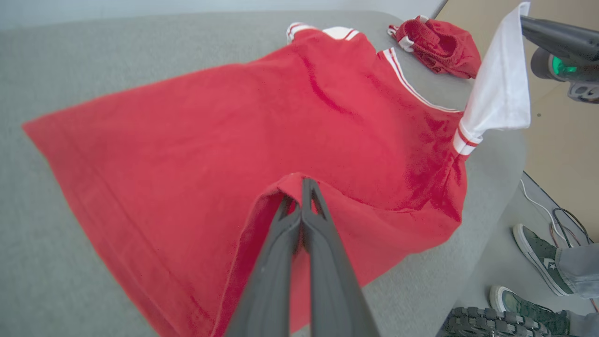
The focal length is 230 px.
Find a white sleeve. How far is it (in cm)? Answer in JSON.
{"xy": [498, 84], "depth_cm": 19.6}
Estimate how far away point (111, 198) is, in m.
0.141
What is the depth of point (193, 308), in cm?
13.0
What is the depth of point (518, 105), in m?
0.192
